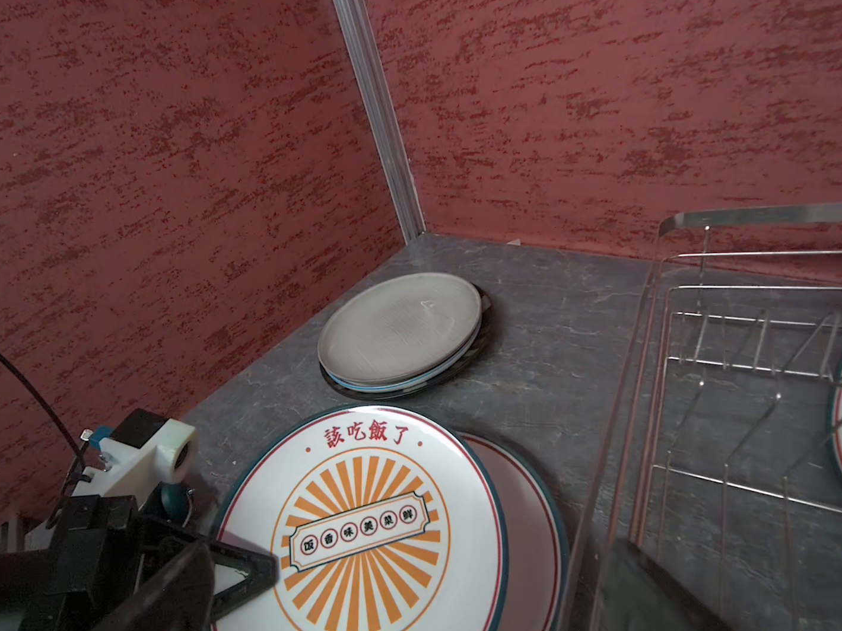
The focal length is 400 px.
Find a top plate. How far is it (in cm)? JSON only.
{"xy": [406, 323], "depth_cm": 50.9}
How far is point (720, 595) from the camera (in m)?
0.237
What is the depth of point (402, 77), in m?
0.644
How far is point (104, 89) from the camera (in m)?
0.465
